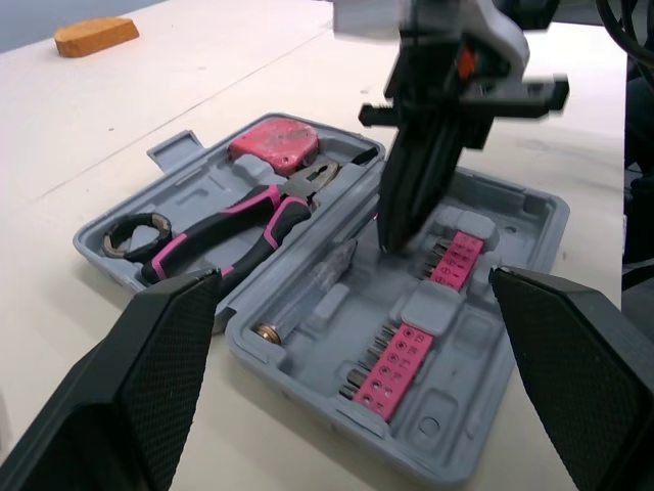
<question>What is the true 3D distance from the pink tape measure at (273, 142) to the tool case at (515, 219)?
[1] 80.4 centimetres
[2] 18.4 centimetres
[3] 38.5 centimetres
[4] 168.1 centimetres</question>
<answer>2</answer>
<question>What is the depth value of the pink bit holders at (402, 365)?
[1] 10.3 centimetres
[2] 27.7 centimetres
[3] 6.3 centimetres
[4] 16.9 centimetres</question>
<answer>4</answer>
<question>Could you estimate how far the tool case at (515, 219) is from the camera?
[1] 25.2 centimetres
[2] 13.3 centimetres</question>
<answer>1</answer>
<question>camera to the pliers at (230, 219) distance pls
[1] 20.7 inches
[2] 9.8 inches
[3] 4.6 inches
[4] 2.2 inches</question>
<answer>2</answer>
